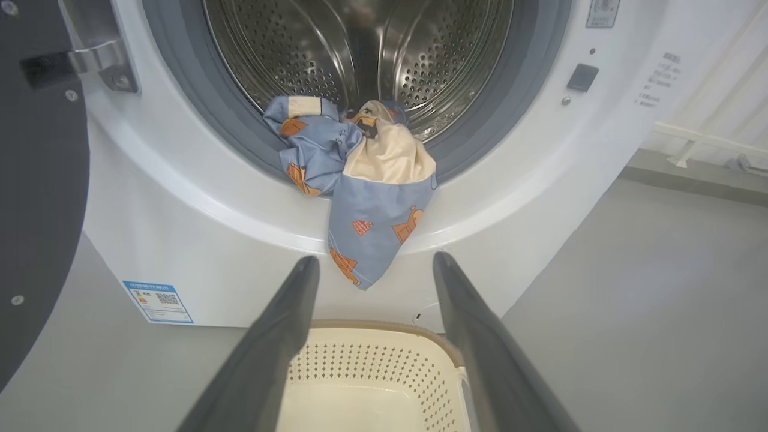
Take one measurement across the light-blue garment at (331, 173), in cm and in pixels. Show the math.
Actual size ≈ 21.8 cm
Edge pixels: (264, 115), (405, 238)
Size in the image = √((405 - 264)² + (238 - 115)²) = 187 px
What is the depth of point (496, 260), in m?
0.40
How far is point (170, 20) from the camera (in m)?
0.21
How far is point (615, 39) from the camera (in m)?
0.24
